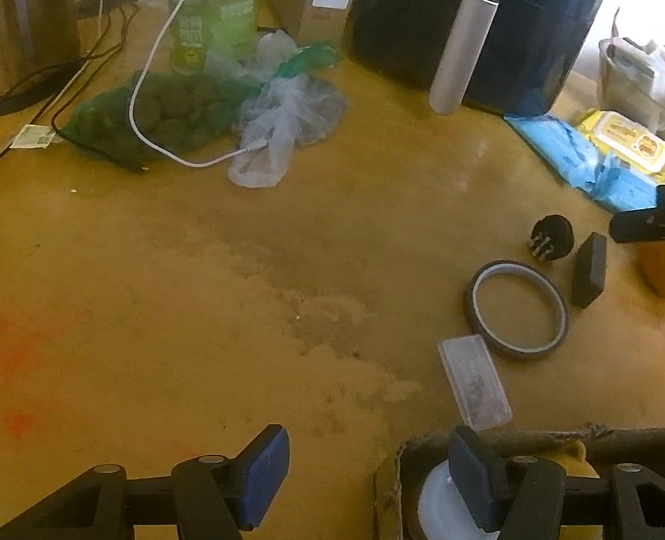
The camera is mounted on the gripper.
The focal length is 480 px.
Q: closest to cam between the point at <97, 483> and the point at <631, 401>?
A: The point at <97, 483>.
Q: Looking from the camera, how much further away is the point at <159, 6> than the point at <92, 55>? Roughly is fine.
A: 0.09 m.
Q: Measure the straight-line distance from the point at <435, 369> to the point at <30, 221>. Roughly is fine.
A: 0.34 m.
Q: Is the point at <30, 221> at less than 0.68 m from the camera? (yes/no)
A: Yes.
Q: Camera distance of the point at <435, 369>? Roughly is fine.
A: 0.31 m.
Q: The point at <631, 401> is how far from the point at <4, 106>? Roughly is fine.
A: 0.68 m.
